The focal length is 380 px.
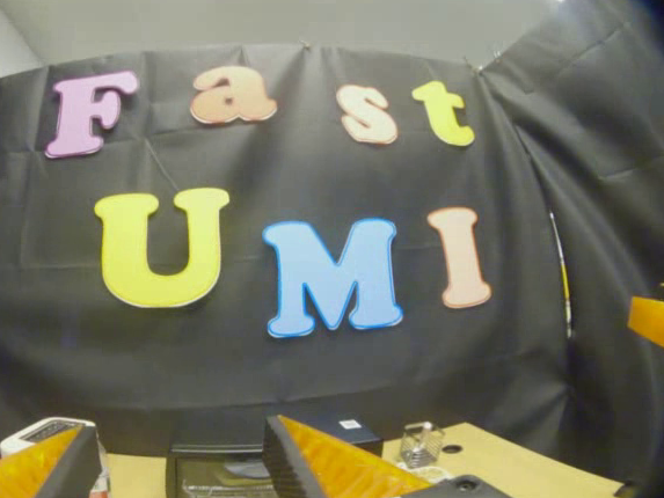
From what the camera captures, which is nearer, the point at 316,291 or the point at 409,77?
the point at 316,291

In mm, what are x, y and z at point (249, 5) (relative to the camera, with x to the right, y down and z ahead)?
(-326, -1865, 1990)

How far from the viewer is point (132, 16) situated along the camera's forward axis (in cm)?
183.7

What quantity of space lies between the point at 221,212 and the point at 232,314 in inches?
11.84

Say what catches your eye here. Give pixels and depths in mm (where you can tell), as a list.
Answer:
- white toaster [42,432]
- oven [226,485]: 475 mm

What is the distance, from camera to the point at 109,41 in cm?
196.0

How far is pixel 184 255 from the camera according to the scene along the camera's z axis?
863 mm

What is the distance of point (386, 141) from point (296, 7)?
68.41 inches

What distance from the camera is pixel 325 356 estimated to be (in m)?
0.893

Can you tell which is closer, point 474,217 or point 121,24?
point 474,217

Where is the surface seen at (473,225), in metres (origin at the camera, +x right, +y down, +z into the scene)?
(0.470, -0.084, 1.143)

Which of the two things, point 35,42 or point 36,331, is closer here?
point 36,331

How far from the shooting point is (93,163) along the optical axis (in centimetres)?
87.4

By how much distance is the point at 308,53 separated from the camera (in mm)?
1263

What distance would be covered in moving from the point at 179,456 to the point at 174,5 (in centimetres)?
273.9

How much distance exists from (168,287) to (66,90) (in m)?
0.900

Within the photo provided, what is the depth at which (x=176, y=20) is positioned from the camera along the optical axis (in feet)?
6.488

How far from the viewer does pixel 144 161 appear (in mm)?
921
